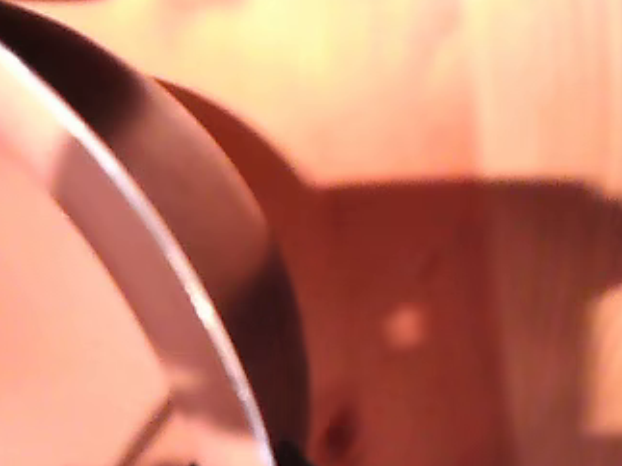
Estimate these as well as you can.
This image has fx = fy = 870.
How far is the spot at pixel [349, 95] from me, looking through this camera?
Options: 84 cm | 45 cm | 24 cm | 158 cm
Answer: 24 cm
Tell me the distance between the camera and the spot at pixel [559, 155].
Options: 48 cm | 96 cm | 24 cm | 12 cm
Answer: 24 cm
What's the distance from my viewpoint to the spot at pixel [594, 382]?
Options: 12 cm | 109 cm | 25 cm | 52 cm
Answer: 25 cm
